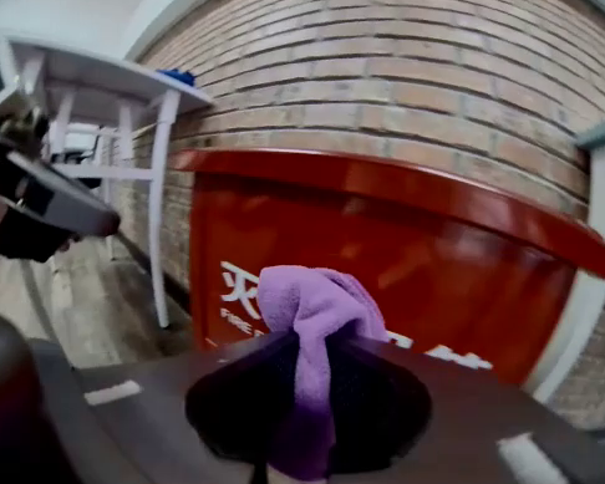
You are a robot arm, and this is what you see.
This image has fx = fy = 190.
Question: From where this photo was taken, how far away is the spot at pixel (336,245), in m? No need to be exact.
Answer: 0.11 m.

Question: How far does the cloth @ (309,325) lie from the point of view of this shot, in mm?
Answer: 92 mm.

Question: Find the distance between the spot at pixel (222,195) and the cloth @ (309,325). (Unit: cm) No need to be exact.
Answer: 13 cm.

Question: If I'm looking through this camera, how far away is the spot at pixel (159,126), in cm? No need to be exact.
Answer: 37 cm.

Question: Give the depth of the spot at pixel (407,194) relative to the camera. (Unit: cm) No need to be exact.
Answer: 8 cm.

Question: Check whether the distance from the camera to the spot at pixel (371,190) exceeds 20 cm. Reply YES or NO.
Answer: NO.

